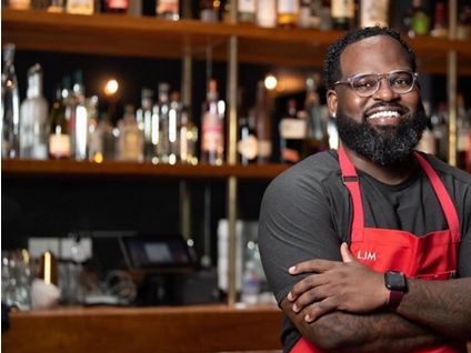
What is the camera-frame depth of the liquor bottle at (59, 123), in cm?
398.0
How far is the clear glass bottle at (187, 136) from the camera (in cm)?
414.5
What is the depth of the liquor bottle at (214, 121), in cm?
412.9
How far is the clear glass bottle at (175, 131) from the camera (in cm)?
413.3
